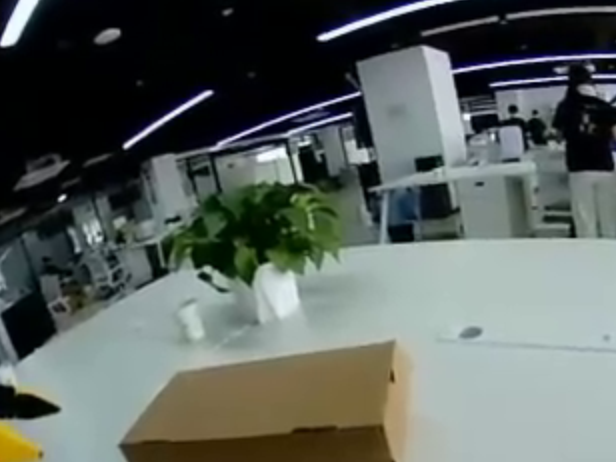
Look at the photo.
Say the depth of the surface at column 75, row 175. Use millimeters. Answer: Around 5981 millimeters.
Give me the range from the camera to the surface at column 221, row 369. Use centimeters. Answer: Roughly 49.7 centimeters.
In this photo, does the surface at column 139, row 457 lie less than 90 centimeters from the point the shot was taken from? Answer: yes
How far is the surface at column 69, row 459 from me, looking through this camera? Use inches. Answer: It's roughly 21.4 inches from the lens.
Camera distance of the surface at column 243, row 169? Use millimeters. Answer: Maybe 6500 millimeters.
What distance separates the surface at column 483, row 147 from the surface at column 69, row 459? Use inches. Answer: Around 231.0 inches, point to point.
